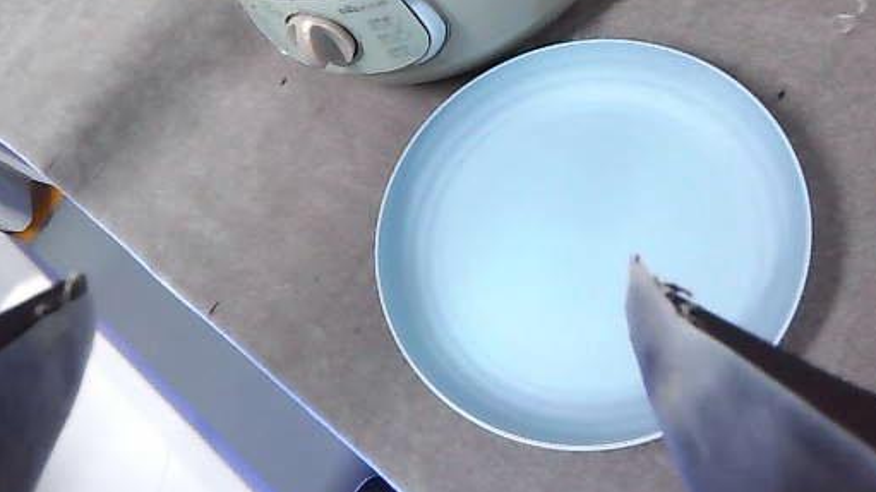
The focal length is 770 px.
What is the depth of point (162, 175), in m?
0.541
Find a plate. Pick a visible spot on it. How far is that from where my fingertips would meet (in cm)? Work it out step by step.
Where the fingertips would meet: at (366, 295), depth ~ 13.4 cm
Plate: at (583, 156), depth ~ 39.3 cm
Forward = object depth - fingertip depth = 39.3 - 13.4 = 25.9 cm
Right of the fingertips ~ 11.0 cm
Down from the fingertips ~ -2.1 cm
Straight-line distance = sqrt(forward**2 + right**2 + down**2) = sqrt(25.9**2 + 11.0**2 + (-2.1)**2) = 28.2 cm
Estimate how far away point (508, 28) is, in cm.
40.2
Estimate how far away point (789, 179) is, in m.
0.331
